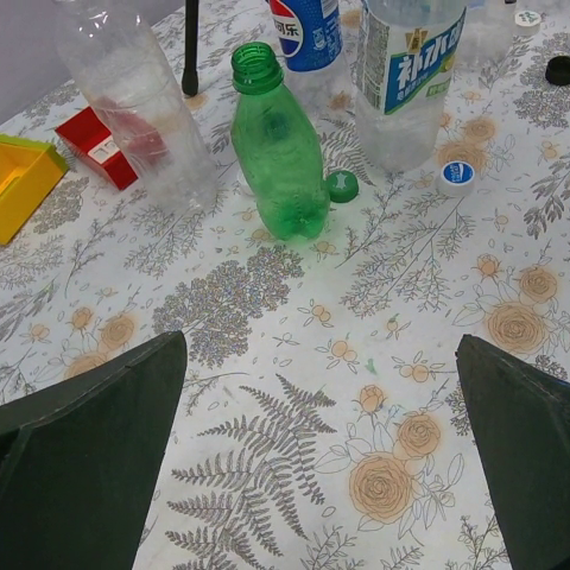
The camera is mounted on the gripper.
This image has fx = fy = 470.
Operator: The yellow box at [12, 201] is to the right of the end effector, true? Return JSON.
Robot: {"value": false}
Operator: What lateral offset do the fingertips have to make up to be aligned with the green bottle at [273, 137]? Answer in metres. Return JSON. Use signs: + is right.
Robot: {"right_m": -0.034}
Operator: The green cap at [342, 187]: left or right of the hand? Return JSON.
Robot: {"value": "right"}
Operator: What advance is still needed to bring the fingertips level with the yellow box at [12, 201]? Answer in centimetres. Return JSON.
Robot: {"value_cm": 26.1}
